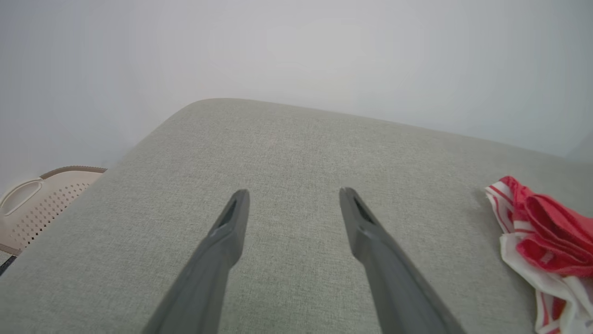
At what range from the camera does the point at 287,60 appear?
50.3 cm

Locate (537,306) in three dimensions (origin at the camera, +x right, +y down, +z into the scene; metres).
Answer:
(0.211, 0.128, 0.177)

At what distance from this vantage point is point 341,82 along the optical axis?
0.520m

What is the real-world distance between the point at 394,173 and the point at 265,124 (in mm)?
222

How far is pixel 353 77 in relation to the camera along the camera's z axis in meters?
0.511

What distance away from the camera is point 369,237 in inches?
2.97

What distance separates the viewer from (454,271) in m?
0.203

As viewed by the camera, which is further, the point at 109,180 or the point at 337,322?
the point at 109,180

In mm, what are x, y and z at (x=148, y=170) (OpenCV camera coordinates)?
(-188, 15, 287)

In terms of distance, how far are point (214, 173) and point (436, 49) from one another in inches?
19.81

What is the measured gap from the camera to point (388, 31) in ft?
1.485

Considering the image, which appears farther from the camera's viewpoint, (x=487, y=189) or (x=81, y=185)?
(x=81, y=185)

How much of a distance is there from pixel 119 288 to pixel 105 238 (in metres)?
0.059

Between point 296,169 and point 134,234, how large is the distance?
18.6 cm

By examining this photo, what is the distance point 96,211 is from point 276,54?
42.6 centimetres

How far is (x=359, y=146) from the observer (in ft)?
1.146

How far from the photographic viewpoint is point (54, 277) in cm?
17.8

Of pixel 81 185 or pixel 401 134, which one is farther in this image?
pixel 81 185

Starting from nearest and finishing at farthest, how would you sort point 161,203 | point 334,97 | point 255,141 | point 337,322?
point 337,322 < point 161,203 < point 255,141 < point 334,97

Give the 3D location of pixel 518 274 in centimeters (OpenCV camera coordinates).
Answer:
(21.4, 11.0, 20.1)

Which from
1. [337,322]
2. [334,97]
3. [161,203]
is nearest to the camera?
[337,322]

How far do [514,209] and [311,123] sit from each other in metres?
0.298

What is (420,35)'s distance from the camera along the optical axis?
0.452 metres
